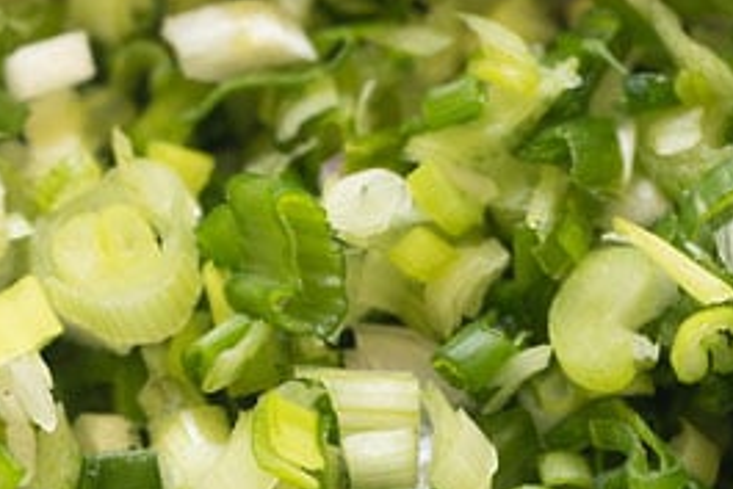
- What's the spatial distance between the pile of chopped herbs at pixel (x=255, y=465) and the white scallion piece at pixel (x=236, y=40) (inches)? Number only.
= 1.5
- How long is the white scallion piece at pixel (x=236, y=40) in reality (inches)? Number only.
= 0.5
- So how far away from us is the pile of chopped herbs in this picture (inches)? Number only.
= 10.2
